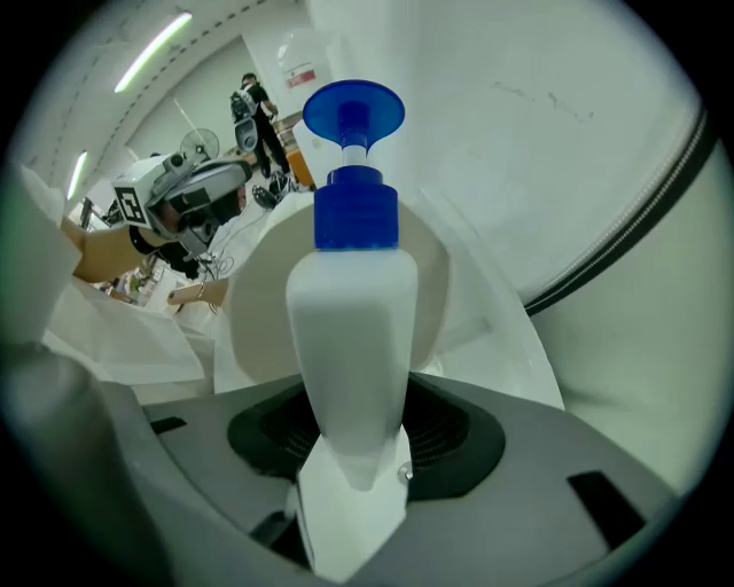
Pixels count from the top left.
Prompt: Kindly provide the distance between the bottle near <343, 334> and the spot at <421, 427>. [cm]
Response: Looks like 6.5 centimeters.

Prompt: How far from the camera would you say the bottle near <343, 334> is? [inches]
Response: Depth: 2.0 inches.

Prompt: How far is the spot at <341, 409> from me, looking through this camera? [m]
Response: About 0.062 meters.

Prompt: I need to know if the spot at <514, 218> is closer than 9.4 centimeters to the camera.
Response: no

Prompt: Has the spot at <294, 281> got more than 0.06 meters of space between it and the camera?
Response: no

